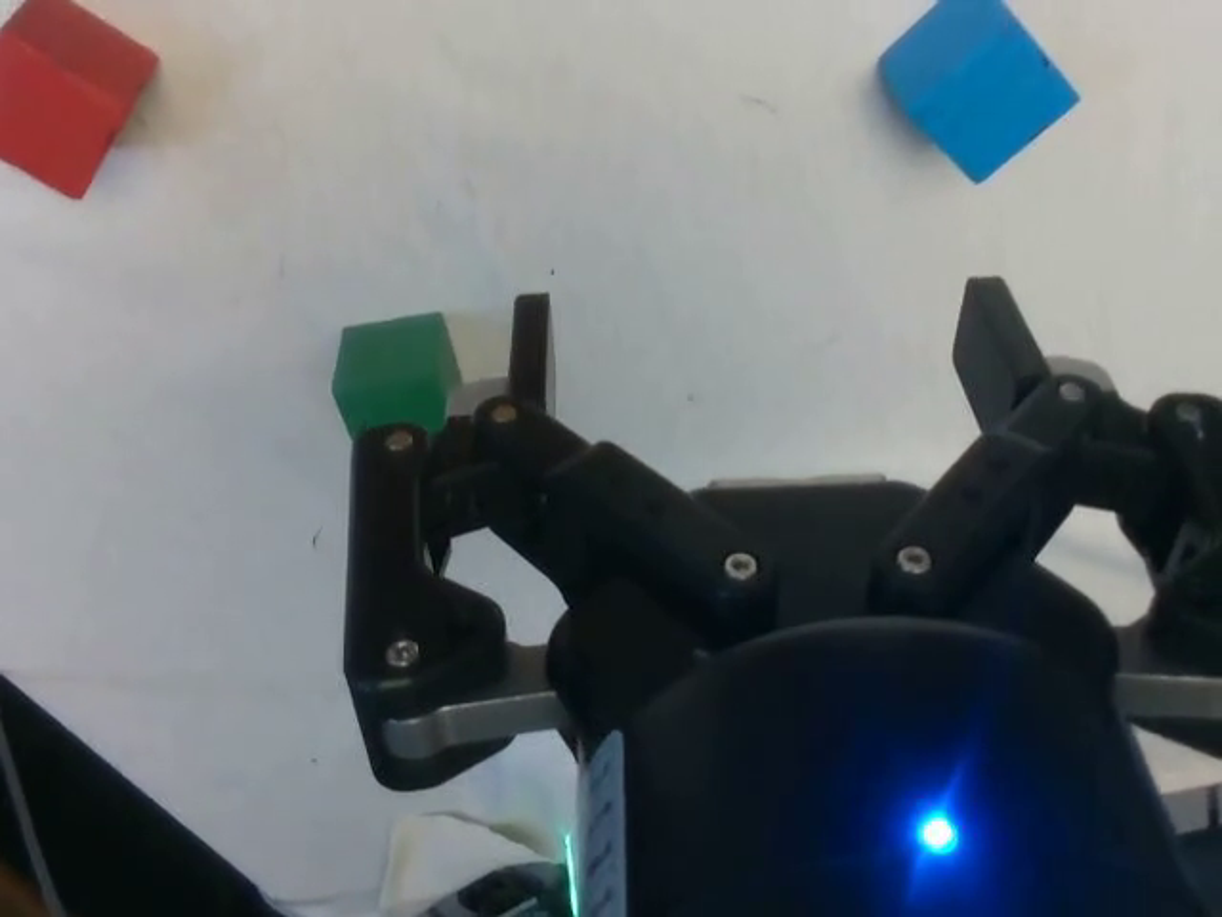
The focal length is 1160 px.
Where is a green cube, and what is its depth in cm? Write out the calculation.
Pixel: (396, 367)
Edges: (334, 379), (457, 370)
Size in pixels = √((457 − 334)² + (379 − 370)²) = 123 px
True size ≈ 5.9 cm
Distance from the camera = focal length × true size ÷ size in pixels = 1160 × 5.9 ÷ 123 = 55.6 cm
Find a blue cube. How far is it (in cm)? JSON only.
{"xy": [969, 75], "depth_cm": 43.9}
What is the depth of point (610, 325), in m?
0.566
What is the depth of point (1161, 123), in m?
0.513
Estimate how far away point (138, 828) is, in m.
0.829
